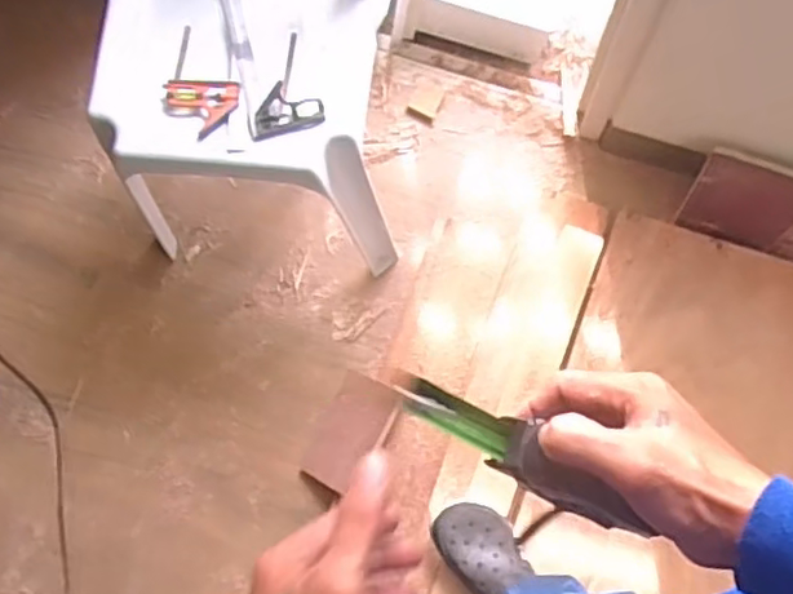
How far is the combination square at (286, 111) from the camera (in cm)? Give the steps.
Edges: (292, 32), (291, 132)
Real size ≈ 13.5 cm
Size in pixels = √((292 − 291)² + (132 − 32)²) = 100 px
Focal length ≈ 800 px
Distance = focal length × real size ÷ size in pixels = 800 × 13.5 ÷ 100 = 108.0 cm
